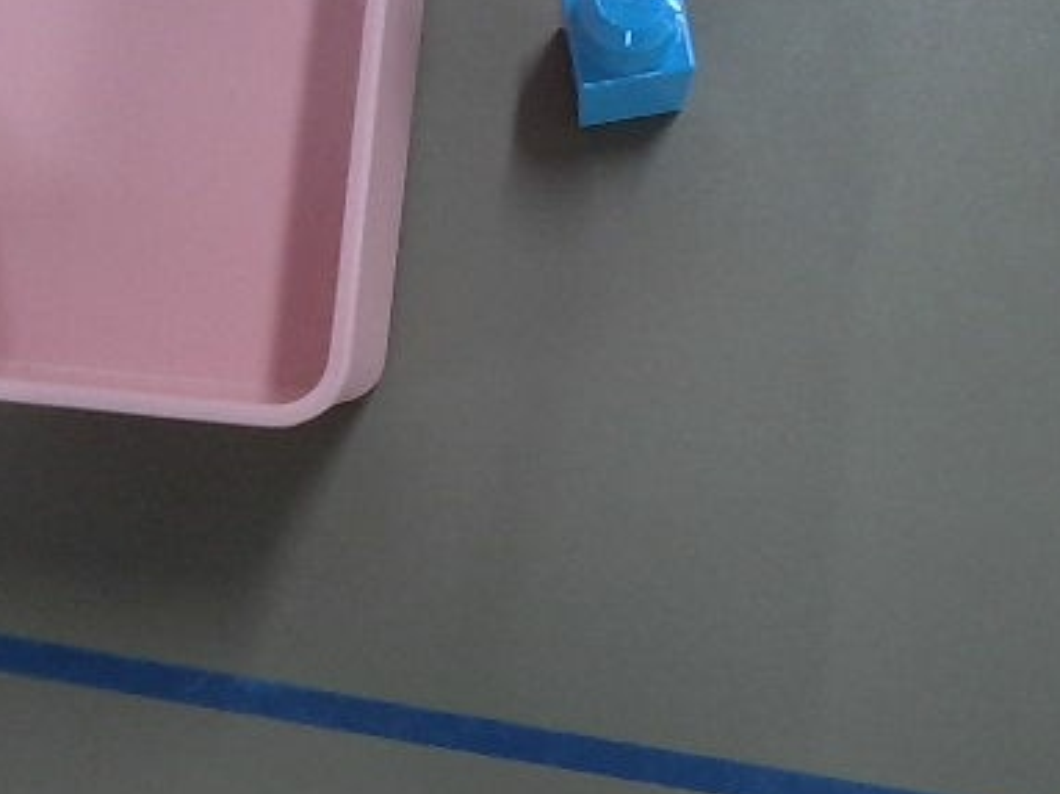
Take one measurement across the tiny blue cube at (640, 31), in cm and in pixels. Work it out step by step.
Physical span ≈ 3.1 cm
Opposite edges: (567, 43), (687, 24)
Apparent span = √((687 − 567)² + (43 − 24)²) = 121 px
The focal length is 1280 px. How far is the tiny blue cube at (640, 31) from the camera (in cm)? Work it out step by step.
Distance = focal length × physical span / apparent span = 1280 × 3.1 / 121 = 32.8 cm
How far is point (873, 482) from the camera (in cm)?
35.8
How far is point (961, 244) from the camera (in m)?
0.37
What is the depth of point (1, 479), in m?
0.35
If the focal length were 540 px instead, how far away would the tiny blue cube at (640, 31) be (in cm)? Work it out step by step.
Distance = focal length × physical span / apparent span = 540 × 3.1 / 121 = 13.8 cm
